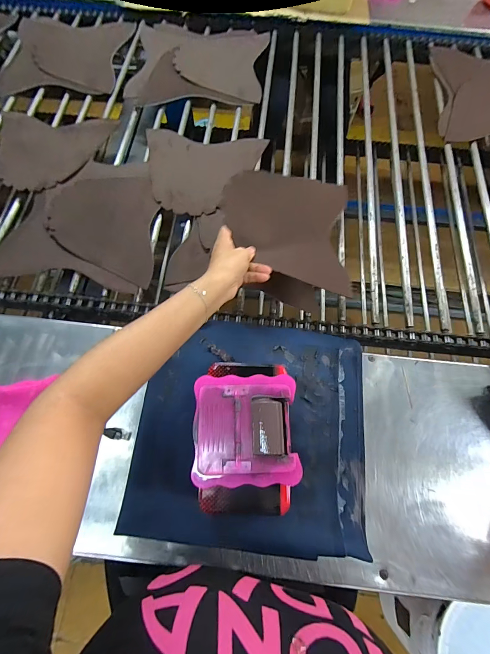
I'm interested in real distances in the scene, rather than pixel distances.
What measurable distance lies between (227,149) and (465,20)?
0.822 m

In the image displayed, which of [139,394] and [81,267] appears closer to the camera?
[139,394]

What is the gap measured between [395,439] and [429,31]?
100.2 centimetres

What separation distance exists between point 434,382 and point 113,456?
1.565 feet

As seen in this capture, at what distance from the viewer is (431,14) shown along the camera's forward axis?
2.788ft

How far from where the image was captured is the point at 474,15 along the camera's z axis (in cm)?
85.3

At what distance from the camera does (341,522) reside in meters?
0.389

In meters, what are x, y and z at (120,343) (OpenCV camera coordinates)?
(-0.124, 0.016, 0.314)

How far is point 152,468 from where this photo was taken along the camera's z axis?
0.417 meters

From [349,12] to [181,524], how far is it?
1134 mm

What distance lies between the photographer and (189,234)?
0.577m

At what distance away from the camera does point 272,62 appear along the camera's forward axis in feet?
2.488

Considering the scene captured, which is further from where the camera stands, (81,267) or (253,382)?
(81,267)

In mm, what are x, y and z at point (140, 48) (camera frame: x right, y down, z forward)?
(-251, -672, 756)

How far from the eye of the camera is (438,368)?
48.5 cm

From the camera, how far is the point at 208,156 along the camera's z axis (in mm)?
642

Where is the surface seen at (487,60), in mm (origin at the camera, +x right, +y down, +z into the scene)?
(586, -645, 758)

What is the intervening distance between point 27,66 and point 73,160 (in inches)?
13.61

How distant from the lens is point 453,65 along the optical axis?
0.764m

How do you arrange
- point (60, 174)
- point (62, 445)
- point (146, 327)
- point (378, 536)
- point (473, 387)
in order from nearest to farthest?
point (62, 445) < point (146, 327) < point (378, 536) < point (473, 387) < point (60, 174)

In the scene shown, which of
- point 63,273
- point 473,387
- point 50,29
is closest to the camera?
point 473,387

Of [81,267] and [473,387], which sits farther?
[81,267]

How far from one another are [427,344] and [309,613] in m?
0.411
